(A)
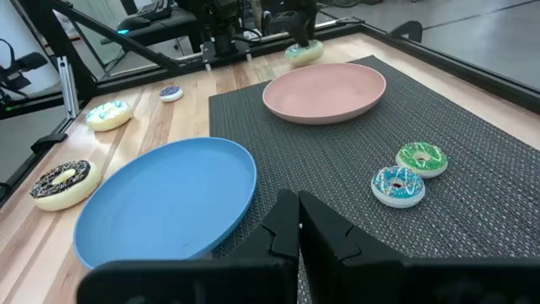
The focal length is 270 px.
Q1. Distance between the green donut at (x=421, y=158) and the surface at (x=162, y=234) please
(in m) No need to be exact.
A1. 0.28 m

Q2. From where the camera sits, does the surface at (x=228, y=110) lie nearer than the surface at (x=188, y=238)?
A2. No

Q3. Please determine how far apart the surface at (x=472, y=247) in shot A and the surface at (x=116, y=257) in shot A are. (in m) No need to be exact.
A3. 0.31 m

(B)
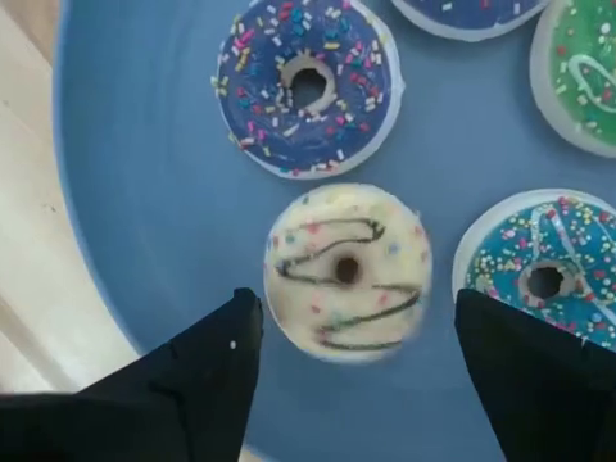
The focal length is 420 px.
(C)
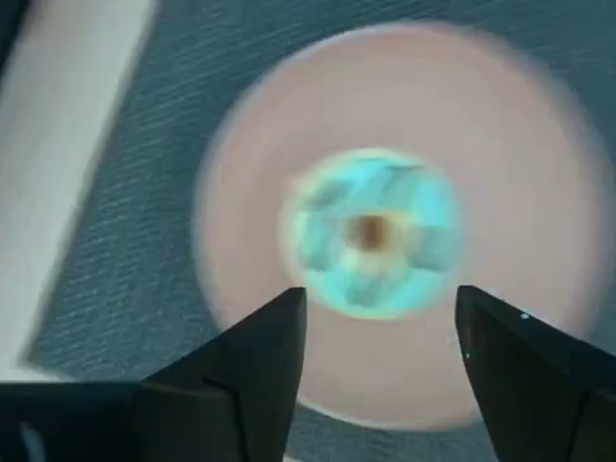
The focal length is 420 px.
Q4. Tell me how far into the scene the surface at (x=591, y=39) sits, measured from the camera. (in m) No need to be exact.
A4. 0.20 m

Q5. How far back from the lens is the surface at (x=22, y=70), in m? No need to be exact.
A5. 0.20 m

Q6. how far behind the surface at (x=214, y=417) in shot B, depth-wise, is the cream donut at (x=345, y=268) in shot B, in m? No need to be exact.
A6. 0.04 m

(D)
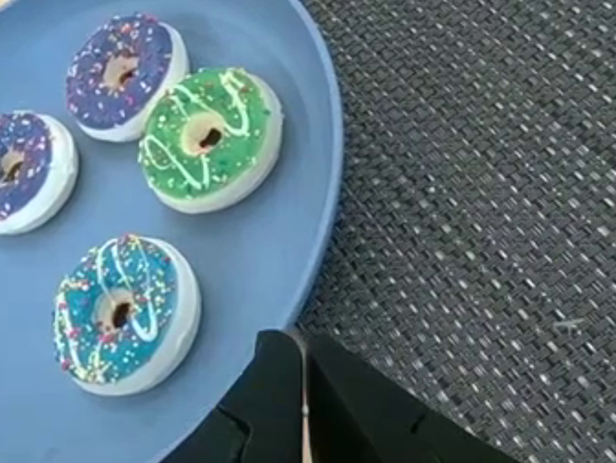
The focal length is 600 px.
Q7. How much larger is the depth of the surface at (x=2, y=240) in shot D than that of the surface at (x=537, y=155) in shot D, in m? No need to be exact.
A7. 0.04 m

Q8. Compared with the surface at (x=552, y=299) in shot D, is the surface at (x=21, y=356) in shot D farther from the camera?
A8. Yes

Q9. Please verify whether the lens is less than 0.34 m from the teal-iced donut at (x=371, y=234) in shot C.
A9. Yes

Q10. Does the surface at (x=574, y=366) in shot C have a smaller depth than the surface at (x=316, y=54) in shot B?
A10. Yes

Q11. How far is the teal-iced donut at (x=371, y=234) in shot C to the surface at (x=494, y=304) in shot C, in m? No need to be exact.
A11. 0.09 m

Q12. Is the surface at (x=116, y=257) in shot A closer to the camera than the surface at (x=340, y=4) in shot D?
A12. No

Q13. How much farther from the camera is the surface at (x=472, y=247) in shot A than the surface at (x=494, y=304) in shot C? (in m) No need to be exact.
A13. 0.13 m

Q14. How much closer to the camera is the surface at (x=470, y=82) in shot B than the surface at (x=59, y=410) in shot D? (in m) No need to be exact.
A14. 0.06 m

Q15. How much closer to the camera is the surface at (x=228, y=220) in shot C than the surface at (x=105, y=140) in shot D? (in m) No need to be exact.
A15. 0.03 m

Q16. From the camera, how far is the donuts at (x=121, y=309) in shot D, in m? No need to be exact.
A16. 0.17 m

